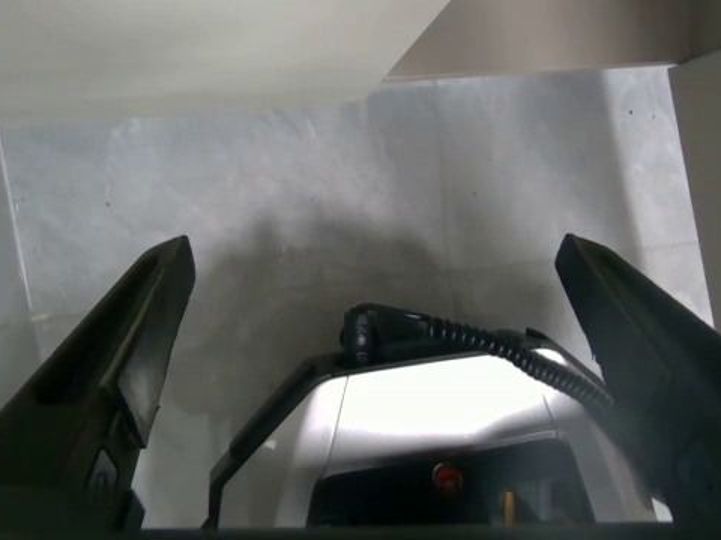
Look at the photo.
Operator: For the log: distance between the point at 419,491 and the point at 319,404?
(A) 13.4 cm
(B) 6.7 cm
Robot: (A)
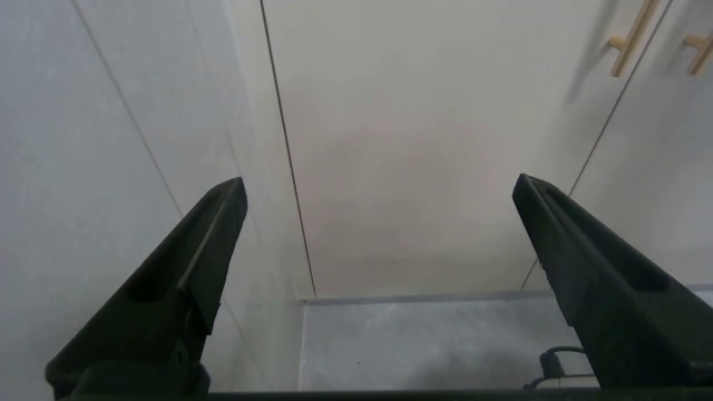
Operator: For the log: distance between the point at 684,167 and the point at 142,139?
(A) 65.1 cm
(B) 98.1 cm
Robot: (A)
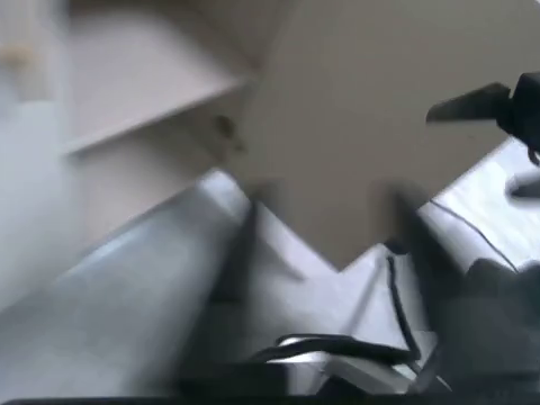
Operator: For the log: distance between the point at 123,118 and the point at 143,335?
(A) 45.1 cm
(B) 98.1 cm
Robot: (A)
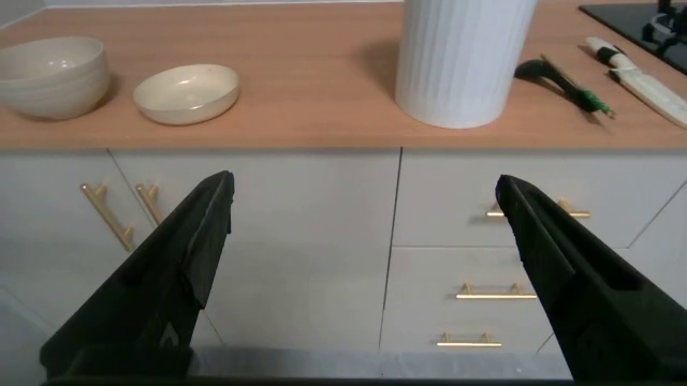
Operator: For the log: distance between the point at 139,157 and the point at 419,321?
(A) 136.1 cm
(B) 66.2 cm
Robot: (B)
